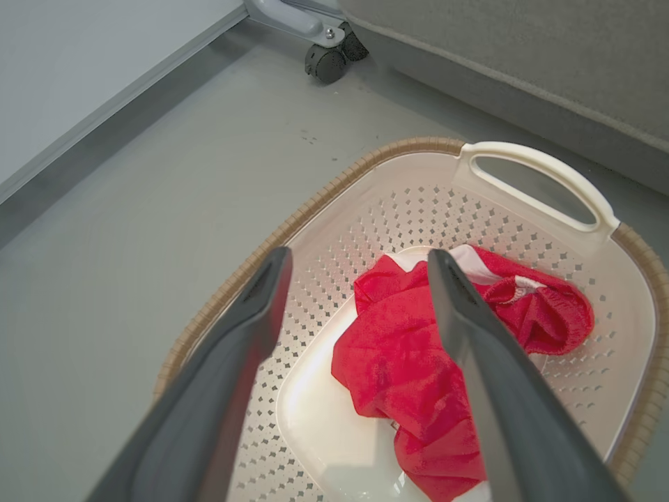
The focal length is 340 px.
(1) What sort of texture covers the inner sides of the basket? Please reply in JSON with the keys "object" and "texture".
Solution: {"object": "basket", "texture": "rows of small dots"}
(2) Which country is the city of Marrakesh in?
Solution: Marrakesh is in Morocco.
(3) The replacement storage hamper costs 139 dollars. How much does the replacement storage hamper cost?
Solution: 139 dollars
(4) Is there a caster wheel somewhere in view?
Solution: Yes, there is a dark caster wheel near the top of the photo.
(5) How far off is the floor at [112, 208] from whoever took this picture? No need to be exact.
Solution: 20 inches
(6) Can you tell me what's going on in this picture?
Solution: A gripper is positioned over a laundry-style basket holding a crumpled red and white piece of fabric, on a plain grey floor.
